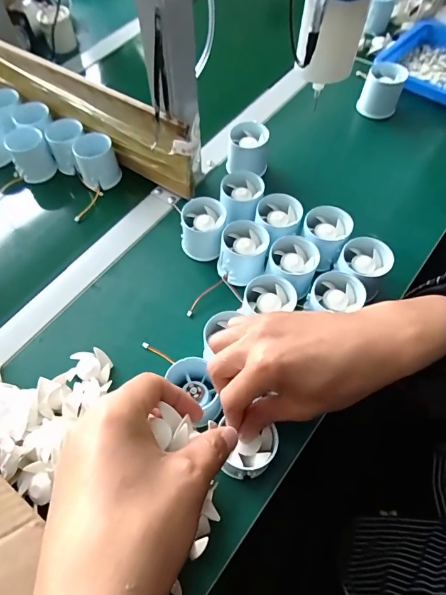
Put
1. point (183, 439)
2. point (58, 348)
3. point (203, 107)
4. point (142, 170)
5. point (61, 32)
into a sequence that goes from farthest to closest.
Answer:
point (203, 107), point (61, 32), point (142, 170), point (58, 348), point (183, 439)

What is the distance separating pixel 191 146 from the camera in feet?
1.50

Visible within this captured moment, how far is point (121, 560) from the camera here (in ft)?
0.45

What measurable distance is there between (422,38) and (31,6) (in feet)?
2.33

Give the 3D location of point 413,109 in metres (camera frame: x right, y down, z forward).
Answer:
(0.297, -0.292, 0.652)

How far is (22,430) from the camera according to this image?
0.34 m

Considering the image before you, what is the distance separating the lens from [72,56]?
0.77 meters

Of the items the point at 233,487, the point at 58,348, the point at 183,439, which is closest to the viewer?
the point at 183,439

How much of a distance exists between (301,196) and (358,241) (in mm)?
179

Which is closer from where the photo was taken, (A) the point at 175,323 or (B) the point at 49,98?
(A) the point at 175,323

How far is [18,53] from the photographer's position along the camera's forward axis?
0.54 meters

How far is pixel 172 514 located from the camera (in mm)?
158

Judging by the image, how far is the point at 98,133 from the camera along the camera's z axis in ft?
1.76

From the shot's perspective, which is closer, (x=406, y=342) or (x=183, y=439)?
(x=183, y=439)

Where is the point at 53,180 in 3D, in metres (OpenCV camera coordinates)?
(-0.254, -0.174, 0.575)

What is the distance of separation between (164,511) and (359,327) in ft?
0.60

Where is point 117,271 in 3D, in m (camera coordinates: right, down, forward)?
(-0.131, -0.032, 0.472)

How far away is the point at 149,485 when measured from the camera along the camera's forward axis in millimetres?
162

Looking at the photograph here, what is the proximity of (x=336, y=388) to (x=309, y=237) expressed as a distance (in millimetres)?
204

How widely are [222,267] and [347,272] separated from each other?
5.30 inches

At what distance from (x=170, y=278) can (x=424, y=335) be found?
28.8 cm

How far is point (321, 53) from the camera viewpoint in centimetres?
36.7

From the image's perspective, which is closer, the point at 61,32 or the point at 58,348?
the point at 58,348
